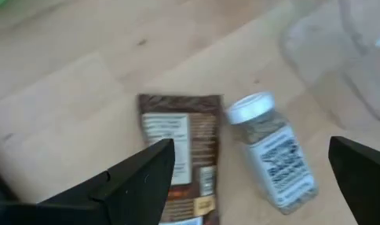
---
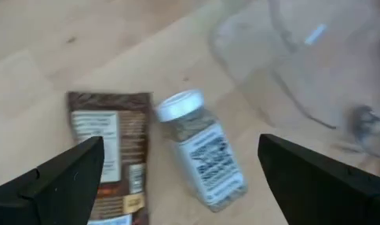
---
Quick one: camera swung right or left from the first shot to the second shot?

right

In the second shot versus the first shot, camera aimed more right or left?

right

